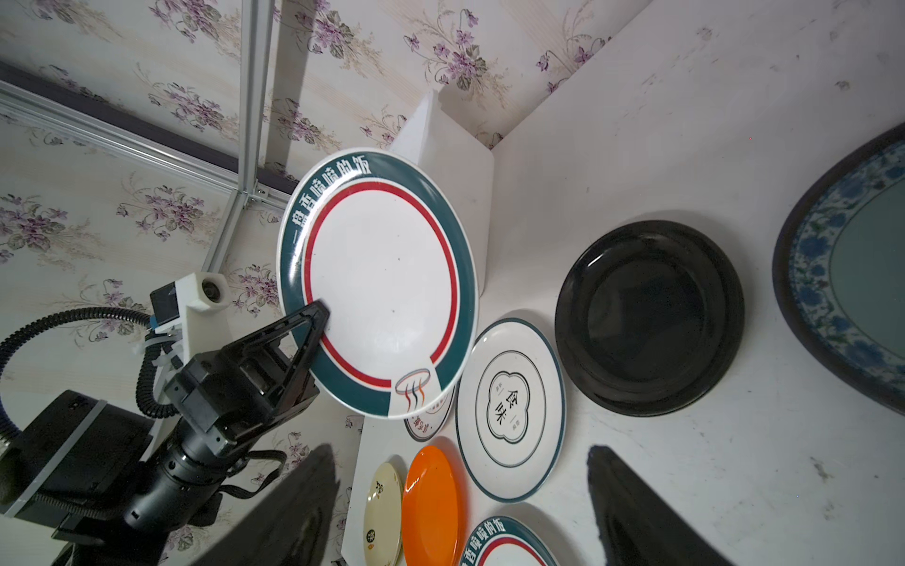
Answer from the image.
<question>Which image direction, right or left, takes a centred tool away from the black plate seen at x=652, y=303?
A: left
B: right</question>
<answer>A: left</answer>
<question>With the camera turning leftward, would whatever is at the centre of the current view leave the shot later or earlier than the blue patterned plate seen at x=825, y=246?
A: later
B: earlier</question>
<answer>A: later</answer>
